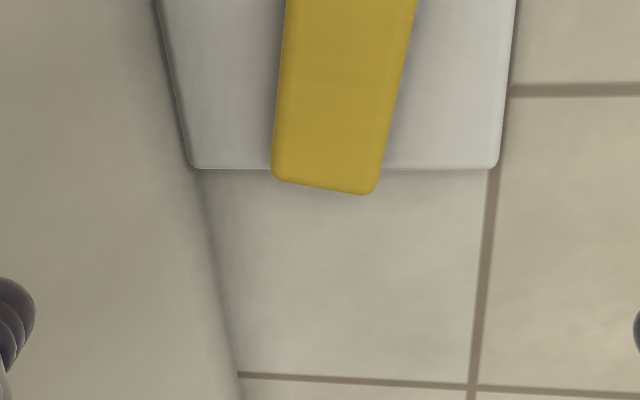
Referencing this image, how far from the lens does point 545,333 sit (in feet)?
1.23

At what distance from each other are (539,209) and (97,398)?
0.802 feet

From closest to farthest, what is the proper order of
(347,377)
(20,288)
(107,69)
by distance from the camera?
(20,288) < (107,69) < (347,377)

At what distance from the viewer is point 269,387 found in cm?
43.8

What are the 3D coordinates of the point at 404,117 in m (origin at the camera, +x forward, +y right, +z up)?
(0.293, 0.042, 0.041)

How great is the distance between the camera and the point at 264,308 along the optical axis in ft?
1.30

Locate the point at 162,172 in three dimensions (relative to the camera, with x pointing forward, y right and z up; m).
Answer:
(0.294, -0.079, 0.014)

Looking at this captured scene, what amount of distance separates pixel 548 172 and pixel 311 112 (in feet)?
0.46

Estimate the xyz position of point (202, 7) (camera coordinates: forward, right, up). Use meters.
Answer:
(0.277, -0.056, 0.091)

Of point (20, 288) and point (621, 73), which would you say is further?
point (621, 73)

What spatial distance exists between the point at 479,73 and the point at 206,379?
0.24 m

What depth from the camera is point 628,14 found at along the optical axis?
26.9 cm

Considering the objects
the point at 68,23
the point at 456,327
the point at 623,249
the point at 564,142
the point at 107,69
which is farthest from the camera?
the point at 456,327

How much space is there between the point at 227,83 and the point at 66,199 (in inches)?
4.43

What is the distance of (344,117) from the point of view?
267 millimetres

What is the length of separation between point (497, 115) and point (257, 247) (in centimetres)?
16.7

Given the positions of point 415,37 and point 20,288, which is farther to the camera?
point 415,37

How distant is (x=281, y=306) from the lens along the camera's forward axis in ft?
1.29

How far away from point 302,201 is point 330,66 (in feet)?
0.36

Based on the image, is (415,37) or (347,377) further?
(347,377)

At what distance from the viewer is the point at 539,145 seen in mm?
308

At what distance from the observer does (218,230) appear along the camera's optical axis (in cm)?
36.5

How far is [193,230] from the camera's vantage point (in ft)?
1.11
